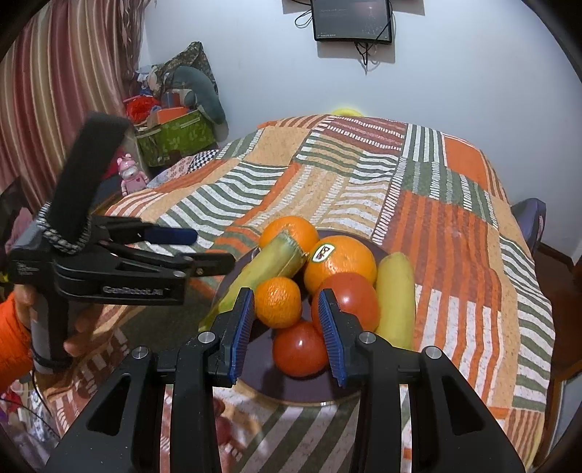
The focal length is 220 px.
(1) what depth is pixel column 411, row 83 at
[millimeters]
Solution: 790
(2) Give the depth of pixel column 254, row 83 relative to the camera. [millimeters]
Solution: 1165
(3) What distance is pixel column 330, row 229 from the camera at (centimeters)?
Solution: 26.4
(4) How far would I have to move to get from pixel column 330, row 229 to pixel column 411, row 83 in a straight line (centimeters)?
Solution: 111.2
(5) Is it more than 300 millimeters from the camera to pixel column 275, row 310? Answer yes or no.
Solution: No
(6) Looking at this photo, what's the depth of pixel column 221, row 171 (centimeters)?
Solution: 44.3
